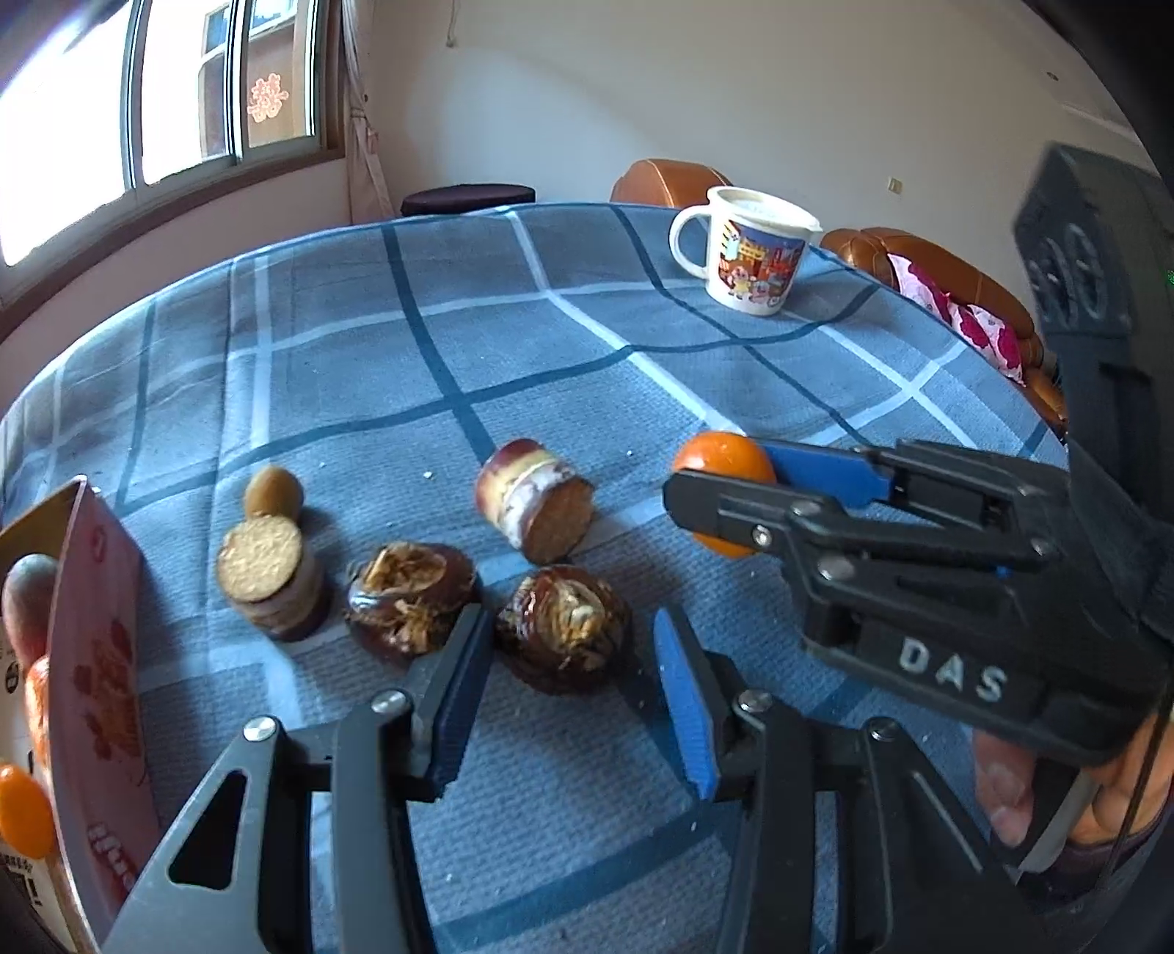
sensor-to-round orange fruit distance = 130 mm.
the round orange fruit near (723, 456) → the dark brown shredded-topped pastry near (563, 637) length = 71 mm.
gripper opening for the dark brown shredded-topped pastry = 34 mm.
